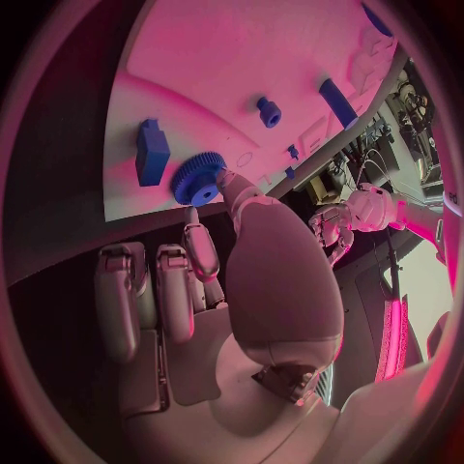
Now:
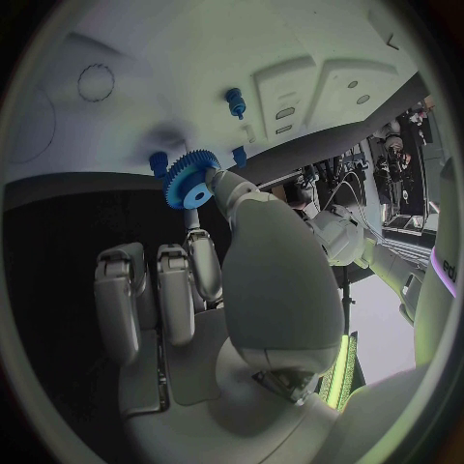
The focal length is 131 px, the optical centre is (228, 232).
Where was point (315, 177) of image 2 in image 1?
[345, 159]
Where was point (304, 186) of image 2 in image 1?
[336, 171]
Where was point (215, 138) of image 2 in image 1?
[278, 168]
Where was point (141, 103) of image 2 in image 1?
[255, 164]
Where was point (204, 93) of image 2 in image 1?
[279, 151]
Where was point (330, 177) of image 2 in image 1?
[357, 156]
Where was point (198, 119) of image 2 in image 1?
[273, 162]
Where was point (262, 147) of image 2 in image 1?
[302, 161]
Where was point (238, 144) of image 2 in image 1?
[289, 166]
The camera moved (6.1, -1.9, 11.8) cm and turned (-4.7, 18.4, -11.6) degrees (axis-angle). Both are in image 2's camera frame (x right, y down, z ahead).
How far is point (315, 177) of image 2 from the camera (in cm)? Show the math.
Same point in image 1: (345, 159)
Lens distortion: too large to triangulate
Depth by eye: about 107.0 cm
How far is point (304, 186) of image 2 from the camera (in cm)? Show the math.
Same point in image 1: (336, 171)
Lens distortion: too large to triangulate
Depth by eye: about 134.5 cm
